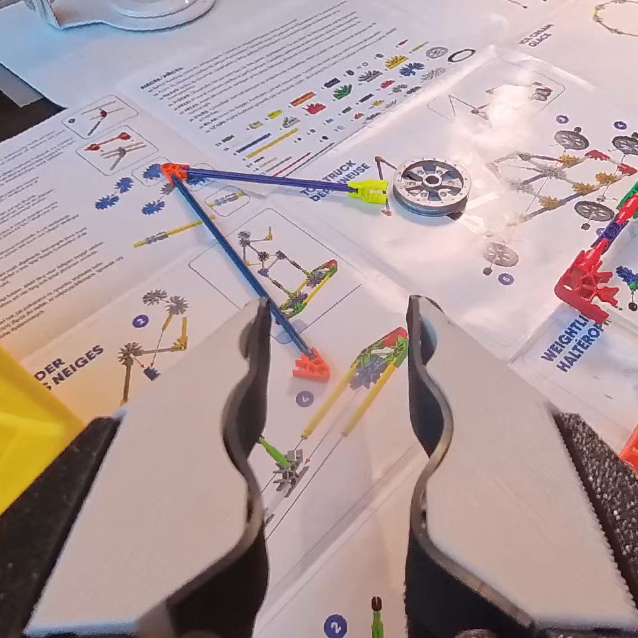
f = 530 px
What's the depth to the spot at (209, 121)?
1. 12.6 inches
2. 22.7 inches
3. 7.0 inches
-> 1
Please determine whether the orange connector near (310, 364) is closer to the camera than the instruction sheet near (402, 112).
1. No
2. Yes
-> 2
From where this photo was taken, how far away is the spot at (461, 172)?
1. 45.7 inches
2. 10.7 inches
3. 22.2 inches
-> 2
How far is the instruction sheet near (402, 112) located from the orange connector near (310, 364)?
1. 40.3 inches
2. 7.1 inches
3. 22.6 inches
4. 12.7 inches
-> 2
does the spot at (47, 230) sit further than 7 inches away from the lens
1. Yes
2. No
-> 1
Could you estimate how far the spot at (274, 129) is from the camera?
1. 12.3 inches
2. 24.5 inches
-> 1
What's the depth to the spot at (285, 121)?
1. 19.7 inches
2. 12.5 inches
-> 2
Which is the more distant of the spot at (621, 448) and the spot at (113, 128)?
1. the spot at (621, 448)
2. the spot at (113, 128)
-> 2
